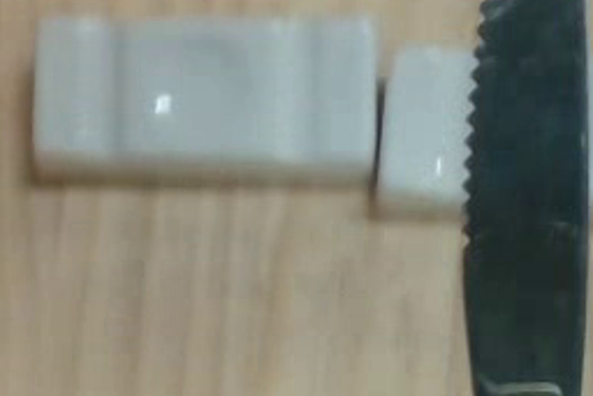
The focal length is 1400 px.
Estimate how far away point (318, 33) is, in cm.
42.9
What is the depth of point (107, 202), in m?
0.446
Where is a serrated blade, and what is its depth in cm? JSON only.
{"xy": [529, 133], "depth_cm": 16.6}
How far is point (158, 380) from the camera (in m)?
0.433
